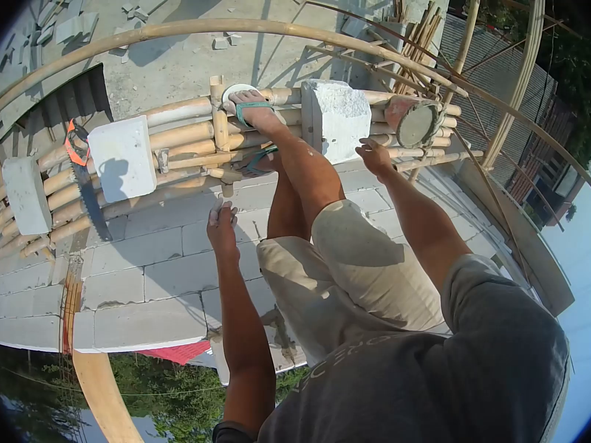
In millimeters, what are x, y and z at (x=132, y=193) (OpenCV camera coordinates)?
(-529, -93, 596)

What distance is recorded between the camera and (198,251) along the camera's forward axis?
3.273ft

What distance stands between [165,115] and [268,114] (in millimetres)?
334

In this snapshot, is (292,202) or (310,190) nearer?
(310,190)

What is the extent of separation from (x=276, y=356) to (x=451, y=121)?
1.495 m

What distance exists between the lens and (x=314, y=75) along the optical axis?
208.3 cm

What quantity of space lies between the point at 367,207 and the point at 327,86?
777 mm

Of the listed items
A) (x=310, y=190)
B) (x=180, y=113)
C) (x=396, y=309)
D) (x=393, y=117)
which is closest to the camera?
(x=396, y=309)

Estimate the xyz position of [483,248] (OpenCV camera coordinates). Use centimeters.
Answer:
(124.7, 17.4, 111.4)

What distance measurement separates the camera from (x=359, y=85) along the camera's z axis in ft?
7.239

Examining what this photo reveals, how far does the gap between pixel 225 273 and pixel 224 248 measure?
58 mm

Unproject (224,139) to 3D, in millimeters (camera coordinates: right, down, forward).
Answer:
(-242, -279, 710)

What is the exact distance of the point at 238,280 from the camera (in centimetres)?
45.3

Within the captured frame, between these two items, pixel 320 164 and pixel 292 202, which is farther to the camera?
pixel 292 202

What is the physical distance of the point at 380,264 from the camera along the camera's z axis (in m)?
0.396

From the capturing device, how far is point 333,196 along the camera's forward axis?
1.519 ft

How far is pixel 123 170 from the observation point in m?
0.543

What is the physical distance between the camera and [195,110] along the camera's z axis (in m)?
0.609

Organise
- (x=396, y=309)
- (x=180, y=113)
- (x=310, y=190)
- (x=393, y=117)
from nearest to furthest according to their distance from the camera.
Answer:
(x=396, y=309) < (x=310, y=190) < (x=180, y=113) < (x=393, y=117)

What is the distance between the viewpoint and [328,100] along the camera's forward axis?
0.643 meters

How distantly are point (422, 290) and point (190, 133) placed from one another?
77.5 centimetres

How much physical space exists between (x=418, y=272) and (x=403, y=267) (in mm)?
42
